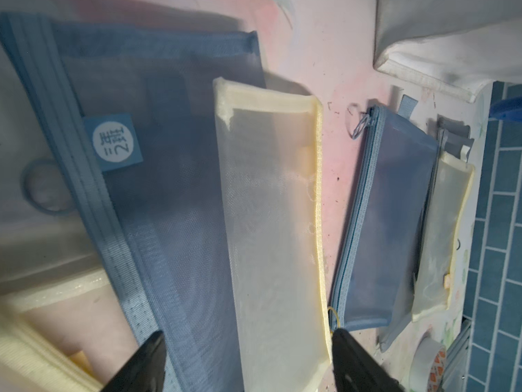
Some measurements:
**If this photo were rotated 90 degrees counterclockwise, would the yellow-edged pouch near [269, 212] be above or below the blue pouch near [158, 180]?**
Above.

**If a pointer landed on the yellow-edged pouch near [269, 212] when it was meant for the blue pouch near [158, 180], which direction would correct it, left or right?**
Left.

